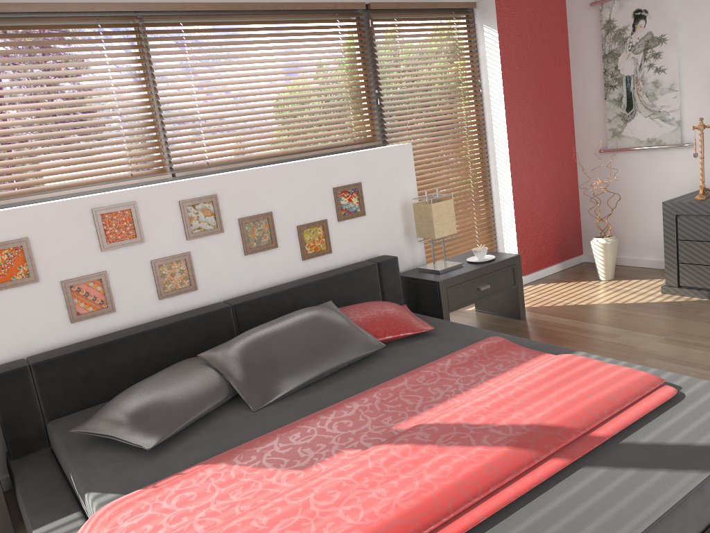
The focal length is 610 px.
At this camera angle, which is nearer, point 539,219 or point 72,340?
point 72,340

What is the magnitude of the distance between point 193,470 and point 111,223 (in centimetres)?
141

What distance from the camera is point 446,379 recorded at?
2.36 metres

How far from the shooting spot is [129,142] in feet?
10.3

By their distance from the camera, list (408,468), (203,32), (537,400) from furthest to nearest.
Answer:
1. (203,32)
2. (537,400)
3. (408,468)

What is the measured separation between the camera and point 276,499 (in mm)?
1689

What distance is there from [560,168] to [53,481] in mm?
4097

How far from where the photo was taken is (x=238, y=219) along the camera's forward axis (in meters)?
3.23

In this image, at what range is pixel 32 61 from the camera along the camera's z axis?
2.86m

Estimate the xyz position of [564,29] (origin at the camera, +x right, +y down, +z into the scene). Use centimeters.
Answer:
(163, -184, 477)

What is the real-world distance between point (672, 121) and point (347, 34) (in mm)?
2348

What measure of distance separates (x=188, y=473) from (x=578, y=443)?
119 centimetres

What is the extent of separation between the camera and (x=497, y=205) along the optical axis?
473cm

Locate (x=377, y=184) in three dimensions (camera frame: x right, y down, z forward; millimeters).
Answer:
(137, -500, 3739)

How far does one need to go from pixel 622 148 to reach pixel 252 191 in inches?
115

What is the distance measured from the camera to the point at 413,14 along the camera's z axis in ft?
13.5

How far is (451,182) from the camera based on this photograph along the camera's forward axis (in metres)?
4.45

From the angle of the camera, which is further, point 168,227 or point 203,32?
point 203,32

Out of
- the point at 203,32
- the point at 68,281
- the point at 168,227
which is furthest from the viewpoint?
the point at 203,32

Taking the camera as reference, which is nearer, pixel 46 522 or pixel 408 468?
pixel 408 468

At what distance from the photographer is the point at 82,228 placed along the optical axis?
2.80 meters

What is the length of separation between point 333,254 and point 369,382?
4.04 ft

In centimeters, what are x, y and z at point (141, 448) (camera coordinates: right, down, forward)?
(-77, 66, 222)
